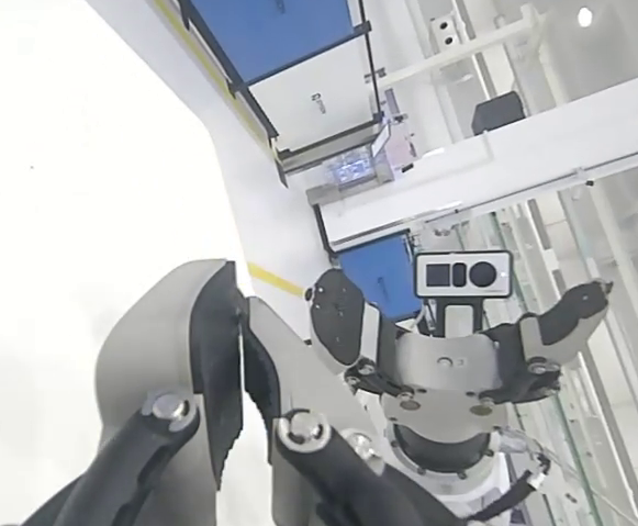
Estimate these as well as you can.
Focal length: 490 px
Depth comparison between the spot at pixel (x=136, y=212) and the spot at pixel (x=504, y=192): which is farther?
spot at pixel (x=504, y=192)

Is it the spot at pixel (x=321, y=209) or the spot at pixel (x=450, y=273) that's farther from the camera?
spot at pixel (x=321, y=209)

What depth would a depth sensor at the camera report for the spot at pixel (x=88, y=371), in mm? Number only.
293

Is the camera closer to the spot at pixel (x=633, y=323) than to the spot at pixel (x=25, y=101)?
No.

